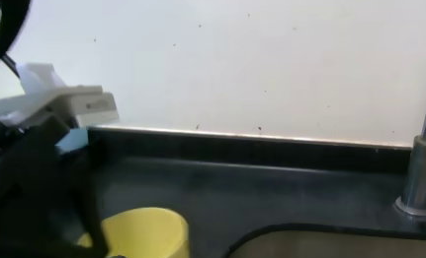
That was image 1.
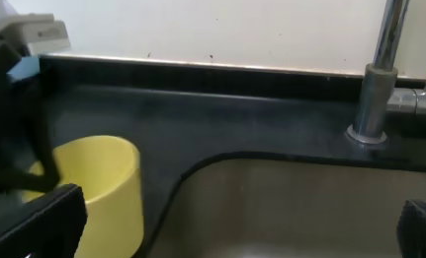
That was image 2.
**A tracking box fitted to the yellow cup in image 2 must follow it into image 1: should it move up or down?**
down

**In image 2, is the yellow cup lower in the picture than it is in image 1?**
no

